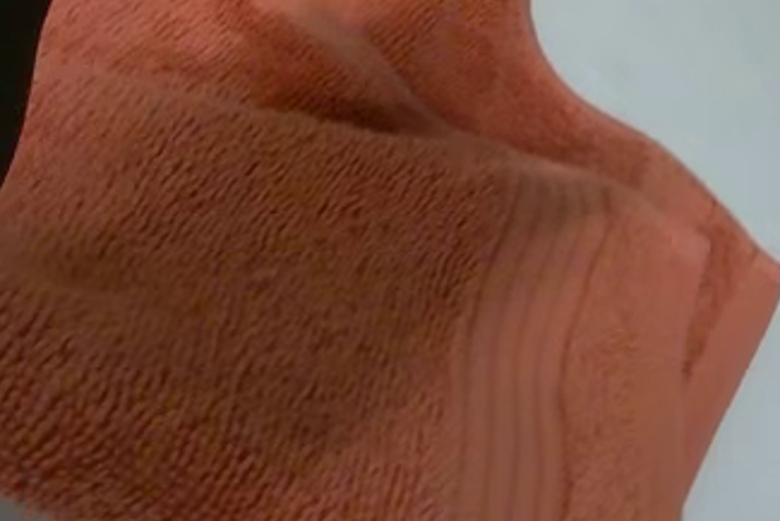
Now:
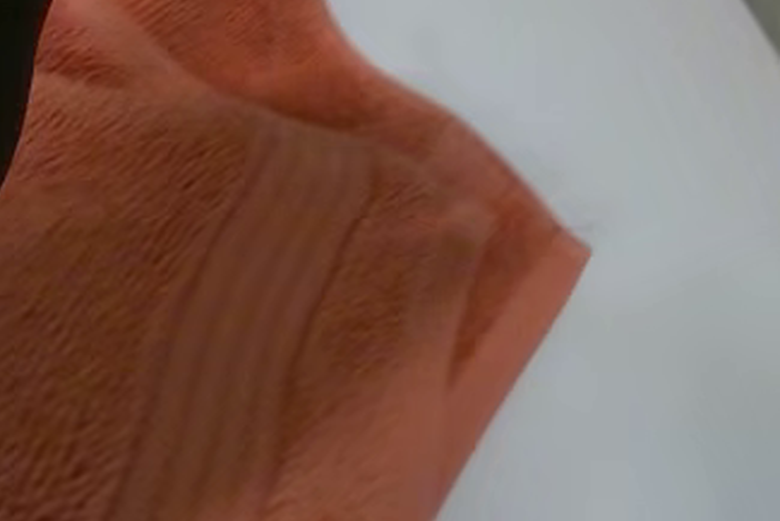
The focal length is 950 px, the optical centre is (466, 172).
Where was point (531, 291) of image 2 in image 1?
[737, 313]
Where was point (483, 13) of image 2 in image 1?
[667, 37]
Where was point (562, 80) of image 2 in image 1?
[743, 101]
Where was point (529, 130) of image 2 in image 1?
[718, 153]
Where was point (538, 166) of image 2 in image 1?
[729, 188]
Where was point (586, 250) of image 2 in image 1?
out of view
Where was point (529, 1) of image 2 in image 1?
[706, 23]
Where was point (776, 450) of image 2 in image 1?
out of view
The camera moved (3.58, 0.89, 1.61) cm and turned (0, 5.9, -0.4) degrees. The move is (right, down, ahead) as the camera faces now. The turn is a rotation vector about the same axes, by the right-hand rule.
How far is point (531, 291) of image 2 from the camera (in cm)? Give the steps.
Same point in image 1: (737, 313)
Lens distortion: small
With the camera's turn undone = (737, 313) rotated by (0, -5.9, 0.4) degrees = (633, 311)
Shift in x = 633 - 531 = 102 px
Pixels from centre = 633 - 466 = 167 px
Depth = (focal length × move right - pixels from centre × move ahead) / shift = (950 × 3.58 - 167 × 1.61) / 102 = (3401 - 268.87) / 102 = 3132.13 / 102 = 30.7 cm
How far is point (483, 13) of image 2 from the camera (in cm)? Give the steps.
Same point in image 1: (667, 37)
Lens distortion: small
With the camera's turn undone = (667, 37) rotated by (0, -5.9, 0.4) degrees = (568, 40)
Shift in x = 568 - 483 = 85 px
Pixels from centre = 568 - 466 = 102 px
Depth = (focal length × move right - pixels from centre × move ahead) / shift = (950 × 3.58 - 102 × 1.61) / 85 = (3401 - 164.22) / 85 = 3236.78 / 85 = 38.1 cm
